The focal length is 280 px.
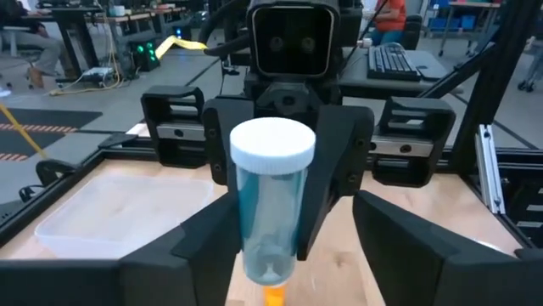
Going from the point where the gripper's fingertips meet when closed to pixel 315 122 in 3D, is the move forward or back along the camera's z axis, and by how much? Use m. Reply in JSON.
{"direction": "forward", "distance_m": 0.060}

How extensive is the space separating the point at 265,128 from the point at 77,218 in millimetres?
459

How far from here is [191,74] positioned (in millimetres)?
4210

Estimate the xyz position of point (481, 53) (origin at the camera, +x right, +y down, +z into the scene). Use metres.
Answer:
(0.322, -0.159, 0.421)

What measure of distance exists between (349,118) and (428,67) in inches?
37.64

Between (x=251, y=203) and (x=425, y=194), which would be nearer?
(x=251, y=203)

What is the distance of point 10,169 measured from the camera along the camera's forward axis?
1.992m

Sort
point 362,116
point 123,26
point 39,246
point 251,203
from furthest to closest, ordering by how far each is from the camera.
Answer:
1. point 123,26
2. point 39,246
3. point 362,116
4. point 251,203

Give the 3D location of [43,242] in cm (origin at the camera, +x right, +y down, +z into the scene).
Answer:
(-26.3, 9.9, 31.1)

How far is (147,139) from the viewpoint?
0.612 meters

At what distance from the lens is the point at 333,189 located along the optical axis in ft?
0.489

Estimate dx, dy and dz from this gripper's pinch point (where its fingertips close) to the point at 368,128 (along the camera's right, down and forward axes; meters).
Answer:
(0.039, -0.033, 0.033)

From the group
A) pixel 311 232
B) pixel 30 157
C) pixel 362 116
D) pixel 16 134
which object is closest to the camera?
pixel 311 232

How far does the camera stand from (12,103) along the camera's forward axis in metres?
3.148

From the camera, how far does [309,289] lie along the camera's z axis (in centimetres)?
32.3

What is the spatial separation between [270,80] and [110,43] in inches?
183.71

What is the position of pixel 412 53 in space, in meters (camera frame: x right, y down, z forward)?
(0.559, -0.409, 1.096)

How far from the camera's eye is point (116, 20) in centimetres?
393.5

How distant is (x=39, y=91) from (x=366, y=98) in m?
4.348

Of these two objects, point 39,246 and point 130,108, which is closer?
point 39,246

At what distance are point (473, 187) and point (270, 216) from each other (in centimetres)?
54.0

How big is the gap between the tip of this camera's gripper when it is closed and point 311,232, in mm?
12

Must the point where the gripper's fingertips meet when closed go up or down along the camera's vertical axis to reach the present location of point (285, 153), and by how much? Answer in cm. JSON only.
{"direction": "up", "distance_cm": 2.0}

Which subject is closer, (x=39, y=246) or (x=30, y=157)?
(x=39, y=246)

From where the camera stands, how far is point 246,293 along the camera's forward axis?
31.8cm

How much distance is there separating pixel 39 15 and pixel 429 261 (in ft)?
15.912

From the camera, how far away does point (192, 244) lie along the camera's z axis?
0.065 metres
